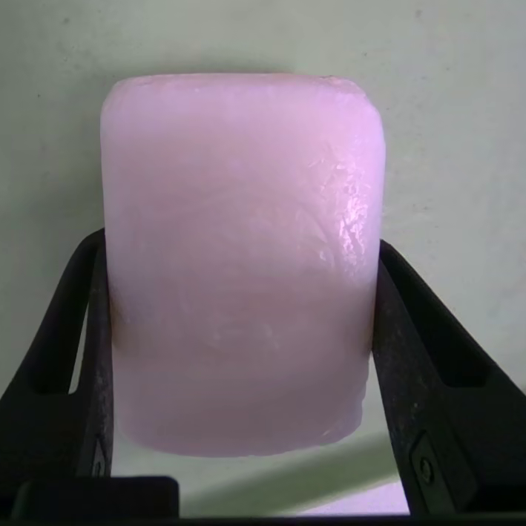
<question>From this photo, how wide is the pale soap bar located at (238, 266)? Round it. Tell me briefly.</question>
<answer>Best guess: 6 cm.</answer>
<question>What is the true length of the pale soap bar located at (238, 266), not its size in pixels? Round it. Tell me briefly.</question>
<answer>I'd guess 9 cm.</answer>
